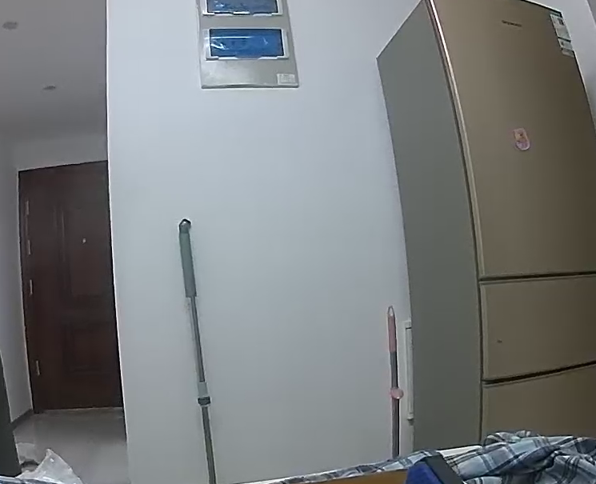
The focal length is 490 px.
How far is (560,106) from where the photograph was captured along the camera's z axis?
4.151 ft

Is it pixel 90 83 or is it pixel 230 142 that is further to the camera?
pixel 90 83

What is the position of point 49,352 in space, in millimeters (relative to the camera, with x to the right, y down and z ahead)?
(-2122, 919, 3752)

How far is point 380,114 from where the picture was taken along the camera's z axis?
1.694 meters

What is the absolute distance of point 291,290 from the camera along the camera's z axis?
5.086ft

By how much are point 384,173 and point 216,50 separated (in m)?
0.707

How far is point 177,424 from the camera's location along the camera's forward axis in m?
1.416

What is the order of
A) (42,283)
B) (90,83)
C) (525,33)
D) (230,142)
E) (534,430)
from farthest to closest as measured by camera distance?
(42,283), (90,83), (230,142), (525,33), (534,430)

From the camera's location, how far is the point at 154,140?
1525mm

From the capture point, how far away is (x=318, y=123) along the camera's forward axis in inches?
64.68

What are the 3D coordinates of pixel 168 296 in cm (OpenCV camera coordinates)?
(-39.7, 16.5, 146.9)

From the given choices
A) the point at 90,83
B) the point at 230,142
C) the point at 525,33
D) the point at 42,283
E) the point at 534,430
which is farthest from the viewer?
the point at 42,283

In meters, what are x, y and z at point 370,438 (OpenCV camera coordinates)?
(0.258, 0.637, 1.537)

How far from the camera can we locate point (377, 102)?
1.698m

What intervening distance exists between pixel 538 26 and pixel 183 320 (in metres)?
1.455

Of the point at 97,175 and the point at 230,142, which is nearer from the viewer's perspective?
the point at 230,142

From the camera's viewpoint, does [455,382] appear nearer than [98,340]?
Yes

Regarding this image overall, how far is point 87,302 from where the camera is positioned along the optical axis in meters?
3.856

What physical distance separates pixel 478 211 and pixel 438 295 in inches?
13.01

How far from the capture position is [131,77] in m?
1.533

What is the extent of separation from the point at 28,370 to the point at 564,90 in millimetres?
4256

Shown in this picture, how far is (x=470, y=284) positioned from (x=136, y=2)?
143.9 centimetres

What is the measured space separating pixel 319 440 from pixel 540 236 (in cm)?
92.5
